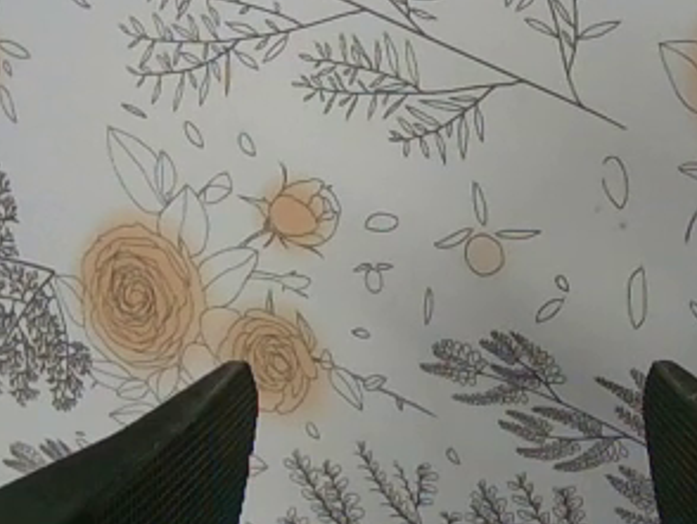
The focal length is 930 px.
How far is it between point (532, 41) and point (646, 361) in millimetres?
71

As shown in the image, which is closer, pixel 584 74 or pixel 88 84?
pixel 584 74

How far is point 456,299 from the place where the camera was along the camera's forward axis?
20.9cm

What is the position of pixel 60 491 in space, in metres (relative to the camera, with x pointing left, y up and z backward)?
(0.028, -0.023, -0.096)

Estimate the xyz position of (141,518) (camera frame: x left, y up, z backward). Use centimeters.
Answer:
(2.1, -2.7, -9.9)

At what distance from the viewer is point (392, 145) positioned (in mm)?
210

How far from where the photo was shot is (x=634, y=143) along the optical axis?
184 millimetres

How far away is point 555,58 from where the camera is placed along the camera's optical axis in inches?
7.44

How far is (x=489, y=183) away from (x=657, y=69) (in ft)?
0.140

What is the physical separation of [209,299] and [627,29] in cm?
12.2

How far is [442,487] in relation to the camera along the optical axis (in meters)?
0.219

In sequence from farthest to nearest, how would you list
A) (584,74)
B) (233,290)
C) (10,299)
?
1. (10,299)
2. (233,290)
3. (584,74)

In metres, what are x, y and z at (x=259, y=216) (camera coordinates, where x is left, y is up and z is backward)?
(0.021, 0.011, -0.230)

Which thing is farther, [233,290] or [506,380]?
[233,290]

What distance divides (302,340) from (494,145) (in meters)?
0.069

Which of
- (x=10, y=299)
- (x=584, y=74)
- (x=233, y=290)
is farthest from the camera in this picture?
(x=10, y=299)

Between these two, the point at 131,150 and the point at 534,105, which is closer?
the point at 534,105

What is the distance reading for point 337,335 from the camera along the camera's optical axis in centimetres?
22.5

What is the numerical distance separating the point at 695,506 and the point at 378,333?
0.113m

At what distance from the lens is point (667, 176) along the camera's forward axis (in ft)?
0.598

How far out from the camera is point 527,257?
0.654 feet

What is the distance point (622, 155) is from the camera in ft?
0.610

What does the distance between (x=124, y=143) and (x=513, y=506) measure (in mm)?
132
